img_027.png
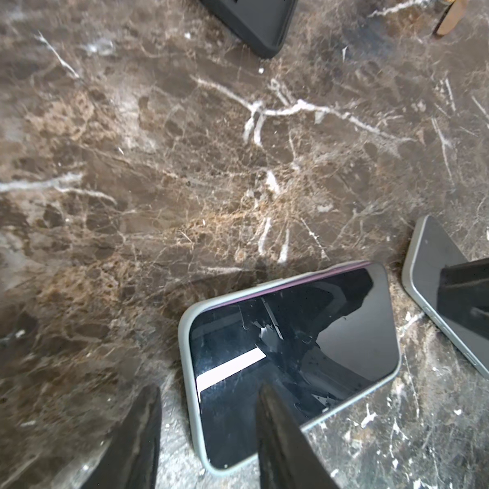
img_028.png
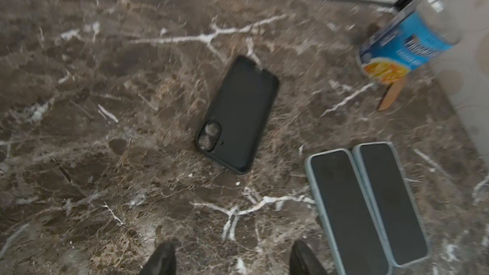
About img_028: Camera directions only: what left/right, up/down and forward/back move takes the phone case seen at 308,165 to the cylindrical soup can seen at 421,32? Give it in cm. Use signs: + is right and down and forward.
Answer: 16.7, -17.0, 3.0
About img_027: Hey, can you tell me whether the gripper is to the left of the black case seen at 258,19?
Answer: Yes.
